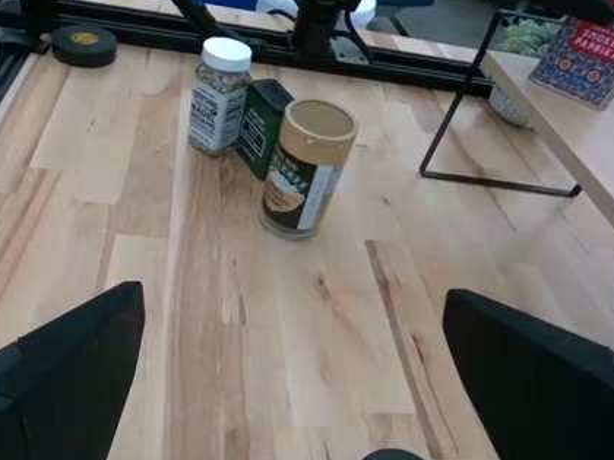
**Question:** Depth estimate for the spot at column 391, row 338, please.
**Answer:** Estimated at 38.1 centimeters.

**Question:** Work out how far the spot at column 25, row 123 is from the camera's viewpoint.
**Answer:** 44.3 centimeters.

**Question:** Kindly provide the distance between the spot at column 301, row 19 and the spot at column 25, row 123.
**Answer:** Just about 38.2 centimeters.

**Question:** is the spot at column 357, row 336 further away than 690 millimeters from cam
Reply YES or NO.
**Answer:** NO.

